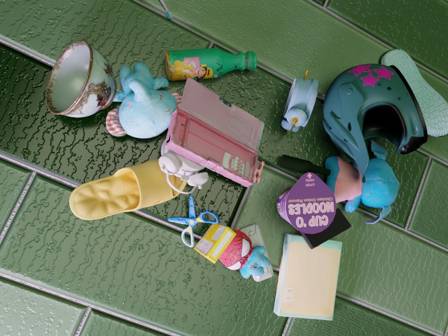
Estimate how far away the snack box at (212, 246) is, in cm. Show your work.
Edges: (228, 227), (205, 258)
True size across the view ≈ 8.4 cm
Size in the image = √((228 − 205)² + (258 − 227)²) = 39 px
Focal length ≈ 430 px
Distance from the camera = focal length × true size / size in the image = 430 × 8.4 / 39 = 92.6 cm
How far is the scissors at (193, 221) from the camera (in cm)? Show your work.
Edges: (214, 212), (183, 243)
True size across the view ≈ 9.9 cm
Size in the image = √((214 − 183)² + (243 − 212)²) = 44 px
Distance from the camera = focal length × true size / size in the image = 430 × 9.9 / 44 = 96.8 cm
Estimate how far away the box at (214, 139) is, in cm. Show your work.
Edges: (170, 120), (263, 166)
True size across the view ≈ 23.3 cm
Size in the image = √((263 − 170)² + (166 − 120)²) = 104 px
Distance from the camera = focal length × true size / size in the image = 430 × 23.3 / 104 = 96.3 cm
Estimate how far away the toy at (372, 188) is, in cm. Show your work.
Edges: (340, 157), (367, 223)
True size across the view ≈ 17.9 cm
Size in the image = √((367 − 340)² + (223 − 157)²) = 71 px
Distance from the camera = focal length × true size / size in the image = 430 × 17.9 / 71 = 108.4 cm
